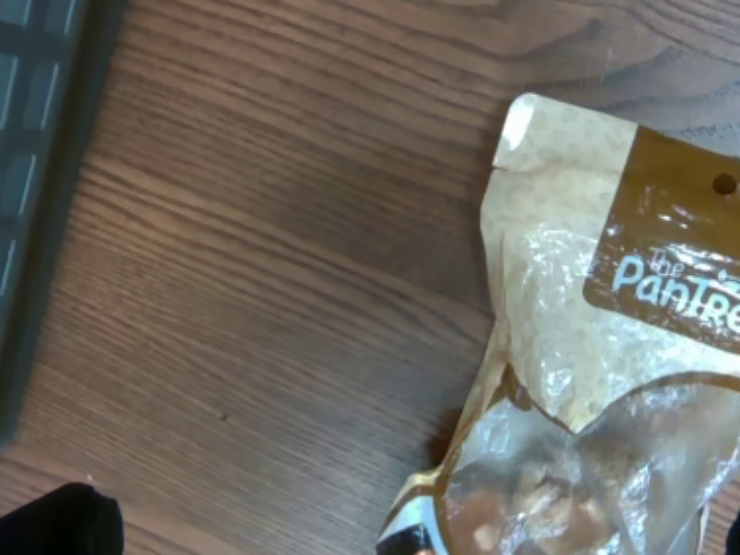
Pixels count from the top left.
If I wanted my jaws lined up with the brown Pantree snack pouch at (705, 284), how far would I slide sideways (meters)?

Right 0.096 m

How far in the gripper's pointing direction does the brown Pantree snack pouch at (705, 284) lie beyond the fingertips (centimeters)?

Around 12.2 cm

